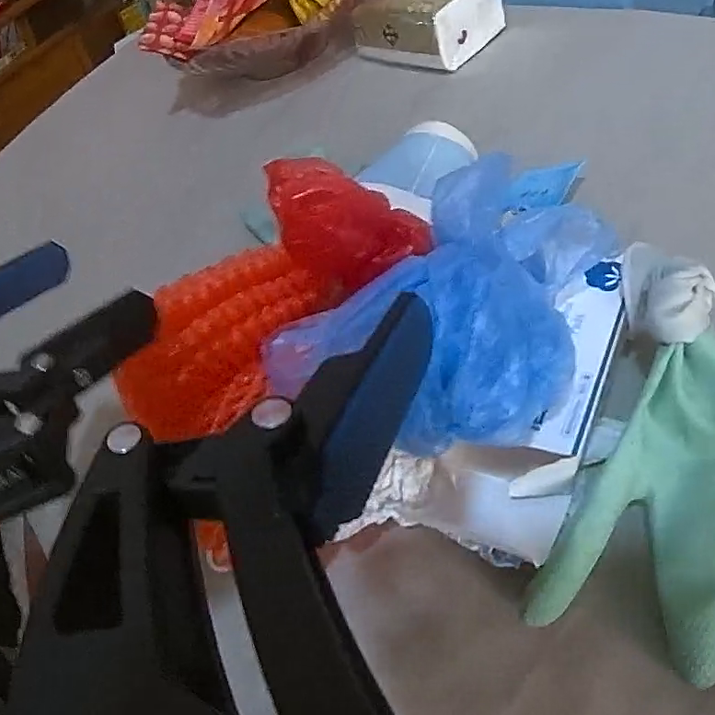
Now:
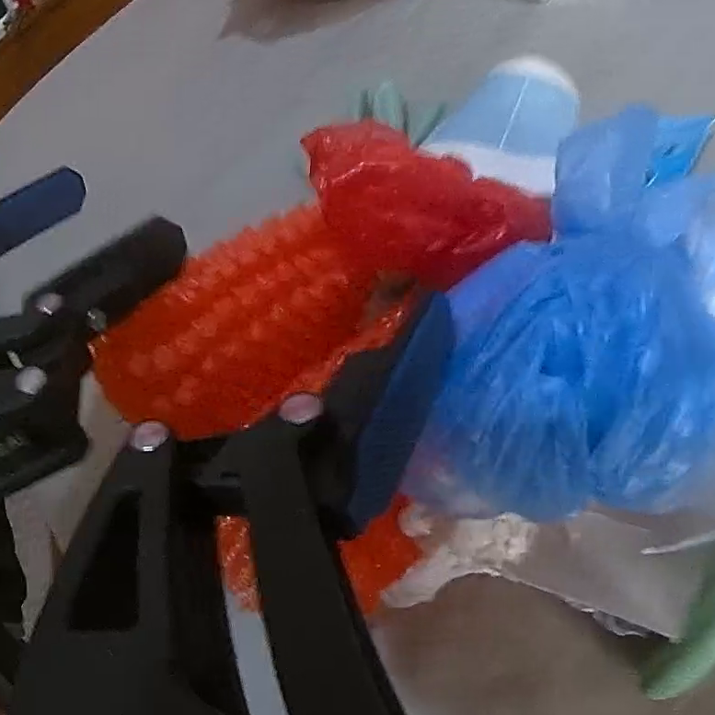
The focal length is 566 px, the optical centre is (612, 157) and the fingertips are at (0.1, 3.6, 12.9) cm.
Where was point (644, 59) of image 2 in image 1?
[534, 118]
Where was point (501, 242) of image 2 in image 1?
[406, 255]
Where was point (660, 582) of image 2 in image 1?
[529, 522]
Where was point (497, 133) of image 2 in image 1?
[409, 181]
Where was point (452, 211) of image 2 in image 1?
[375, 229]
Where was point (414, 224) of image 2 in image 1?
[348, 237]
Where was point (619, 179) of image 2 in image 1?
[477, 204]
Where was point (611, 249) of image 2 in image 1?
[465, 252]
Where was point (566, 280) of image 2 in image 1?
[431, 266]
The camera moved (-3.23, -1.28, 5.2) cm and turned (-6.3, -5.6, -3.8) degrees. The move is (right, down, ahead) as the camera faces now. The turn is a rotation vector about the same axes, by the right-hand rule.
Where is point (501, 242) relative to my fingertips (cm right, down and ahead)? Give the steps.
Match in image 1: (406, 255)
Lens distortion: too large to triangulate
Depth ≈ 15.2 cm
Right of the camera = (x - centre x) × depth / focal length = (501 - 612) × 15.2 / 566 = -3.0 cm
Down from the camera = (y - centre y) × depth / focal length = (242 - 157) × 15.2 / 566 = 2.3 cm
Offset = (right, down, depth) - fingertips = (-3.0, 2.3, 15.2) - (0.1, 3.6, 12.9) = (-3.1, -1.3, 2.3) cm
Between the fingers? no
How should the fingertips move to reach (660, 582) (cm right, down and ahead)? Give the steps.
Match in image 1: (529, 522)
Lens distortion: too large to triangulate
Depth ≈ 12.0 cm
Right of the camera ≈ 1.3 cm
Down from the camera ≈ 11.4 cm
Offset = (right, down, depth) - fingertips = (1.3, 11.4, 12.0) - (0.1, 3.6, 12.9) = (1.2, 7.8, -0.9) cm
Between the fingers? no
